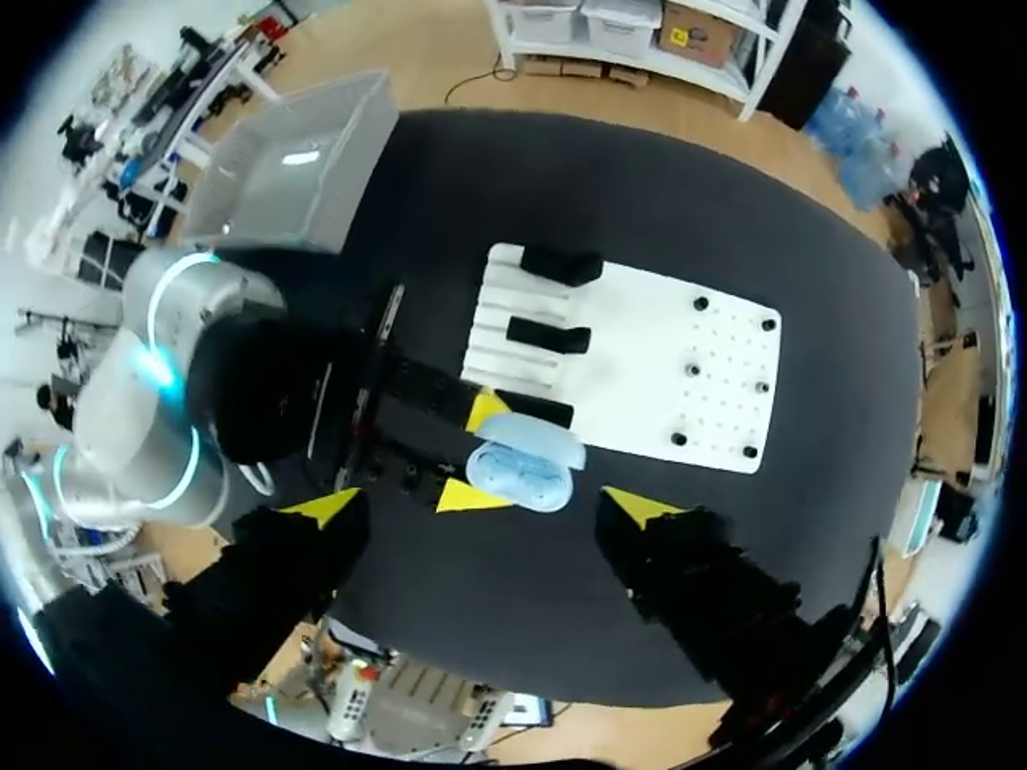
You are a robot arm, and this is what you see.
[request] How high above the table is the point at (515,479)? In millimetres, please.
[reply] 148 mm.
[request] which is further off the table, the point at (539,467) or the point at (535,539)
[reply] The point at (539,467).
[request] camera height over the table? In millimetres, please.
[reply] 294 mm.
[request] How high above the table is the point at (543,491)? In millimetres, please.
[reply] 148 mm.
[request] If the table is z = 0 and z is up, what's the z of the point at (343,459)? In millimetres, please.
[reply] 143 mm.
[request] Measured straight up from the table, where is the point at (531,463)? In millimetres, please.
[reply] 144 mm.
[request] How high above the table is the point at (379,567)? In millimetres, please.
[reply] 0 mm.
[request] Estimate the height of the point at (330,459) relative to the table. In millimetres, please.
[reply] 146 mm.
